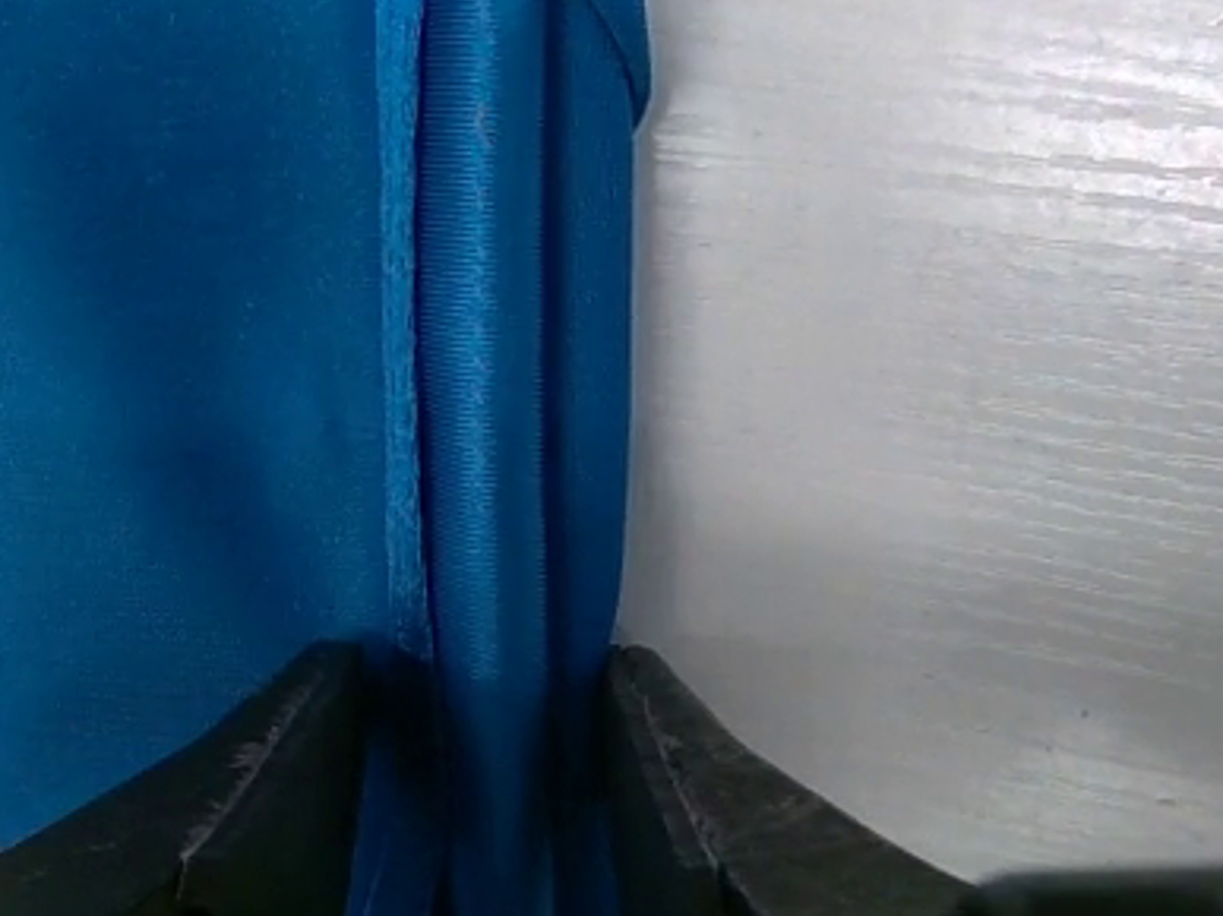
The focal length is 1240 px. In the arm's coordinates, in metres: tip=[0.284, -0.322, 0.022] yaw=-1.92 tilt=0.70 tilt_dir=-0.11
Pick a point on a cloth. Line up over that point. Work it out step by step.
Cloth: pixel (257, 45)
Going straight down, the gripper lands at: (481, 670)
Offset right in the image: about -0.025 m
Offset up in the image: about 0.071 m
Image right, in the arm's axes = (cos(yaw), sin(yaw)) = (cos(-1.92), sin(-1.92)) = (-0.342, -0.940)
Image up, in the arm's axes = (-sin(yaw), cos(yaw)) = (0.940, -0.342)
Move = offset right * image right + offset up * image up = -0.025 * (-0.342, -0.940) + 0.071 * (0.940, -0.342) = (0.075, -0.001) m
Goal = tip + move = (0.284, -0.322) + (0.075, -0.001) = (0.359, -0.323) m
Length of the move = sqrt(0.075^2 + (-0.001)^2) = 0.075 m
Lined up before the move (within 0.02 m)? 0.075 >= 0.02, so no
